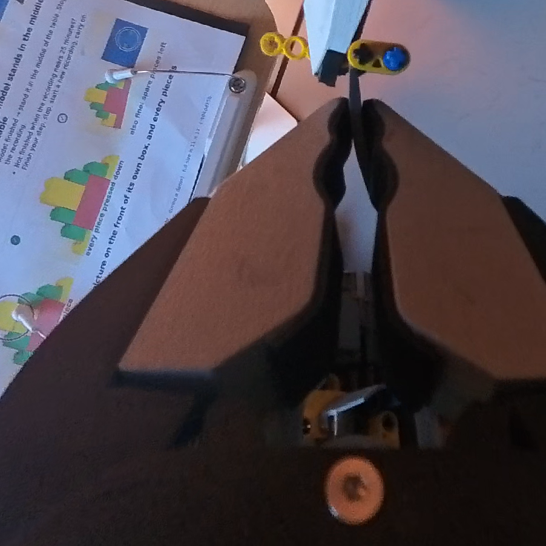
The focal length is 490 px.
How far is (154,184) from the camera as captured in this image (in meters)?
0.345

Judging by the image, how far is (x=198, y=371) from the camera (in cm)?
7.3

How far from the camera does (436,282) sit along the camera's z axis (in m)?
0.077

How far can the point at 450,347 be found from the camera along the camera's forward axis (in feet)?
0.226

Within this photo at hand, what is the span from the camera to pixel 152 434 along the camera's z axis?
0.224ft

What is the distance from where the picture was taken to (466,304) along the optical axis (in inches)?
2.88

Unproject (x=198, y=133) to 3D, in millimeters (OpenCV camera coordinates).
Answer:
(-49, -98, 332)

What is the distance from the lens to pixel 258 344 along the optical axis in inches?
2.90

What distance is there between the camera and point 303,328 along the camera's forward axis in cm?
7.5

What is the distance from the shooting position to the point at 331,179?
102 mm
